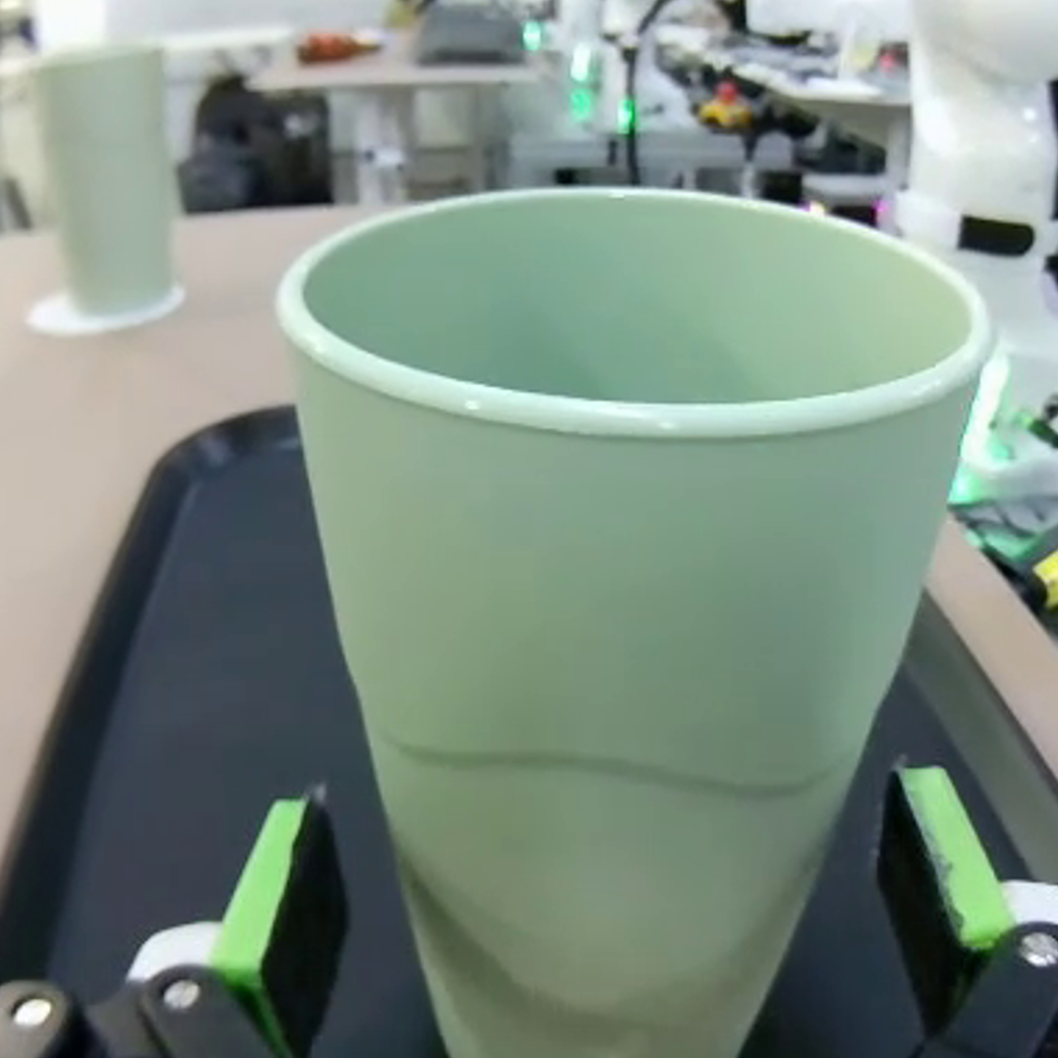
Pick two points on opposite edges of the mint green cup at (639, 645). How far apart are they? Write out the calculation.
Actual size: about 6.6 cm
Opposite edges: (359, 697), (917, 594)
Size in the image = sqrt((917 - 359)^2 + (697 - 594)^2) = 567 px
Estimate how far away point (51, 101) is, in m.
0.490
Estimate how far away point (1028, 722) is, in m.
0.270
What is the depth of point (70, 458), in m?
0.418
